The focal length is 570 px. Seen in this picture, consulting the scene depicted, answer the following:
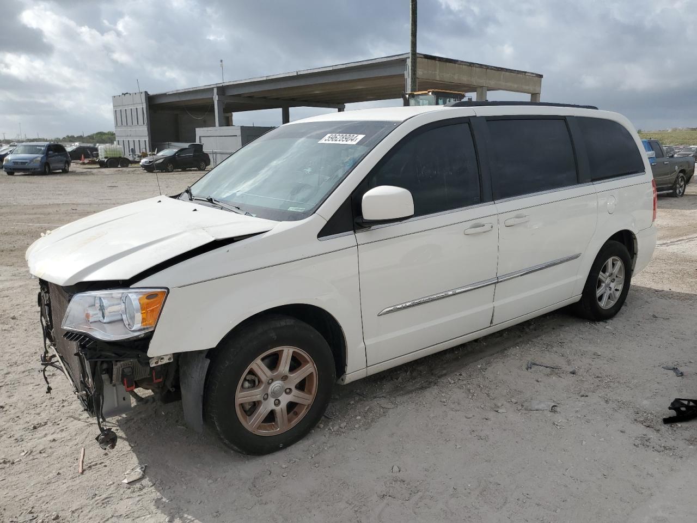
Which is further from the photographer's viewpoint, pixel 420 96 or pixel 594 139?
pixel 420 96

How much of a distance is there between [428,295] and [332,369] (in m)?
0.83

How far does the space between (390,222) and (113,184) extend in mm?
21828

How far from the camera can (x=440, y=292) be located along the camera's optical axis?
3.80 meters

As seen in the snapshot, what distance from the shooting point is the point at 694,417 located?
11.7 ft

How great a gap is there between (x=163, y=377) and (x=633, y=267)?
4.52 meters

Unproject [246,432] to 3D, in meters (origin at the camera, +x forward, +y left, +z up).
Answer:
(3.13, 0.56, -0.94)

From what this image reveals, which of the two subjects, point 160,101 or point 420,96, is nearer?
point 420,96

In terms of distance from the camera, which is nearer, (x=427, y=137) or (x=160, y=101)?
(x=427, y=137)

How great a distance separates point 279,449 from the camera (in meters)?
3.29

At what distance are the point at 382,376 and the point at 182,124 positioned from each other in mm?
48837

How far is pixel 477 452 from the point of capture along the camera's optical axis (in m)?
3.28

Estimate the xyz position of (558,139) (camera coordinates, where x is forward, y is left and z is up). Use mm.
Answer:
(4688, -1733, 1005)

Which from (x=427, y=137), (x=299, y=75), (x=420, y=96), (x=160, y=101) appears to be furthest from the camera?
(x=160, y=101)

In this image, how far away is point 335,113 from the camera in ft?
14.9

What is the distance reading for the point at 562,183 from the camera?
462 cm

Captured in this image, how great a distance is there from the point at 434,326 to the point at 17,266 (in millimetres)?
6340

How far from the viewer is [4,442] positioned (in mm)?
3414

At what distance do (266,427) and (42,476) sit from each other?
123 centimetres

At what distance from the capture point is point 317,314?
338 centimetres

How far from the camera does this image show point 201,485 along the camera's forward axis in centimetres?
303

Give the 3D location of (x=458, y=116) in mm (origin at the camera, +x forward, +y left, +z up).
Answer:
(3980, -769, 1017)

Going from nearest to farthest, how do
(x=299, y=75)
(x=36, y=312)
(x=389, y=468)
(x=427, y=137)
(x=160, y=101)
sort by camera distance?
1. (x=389, y=468)
2. (x=427, y=137)
3. (x=36, y=312)
4. (x=299, y=75)
5. (x=160, y=101)
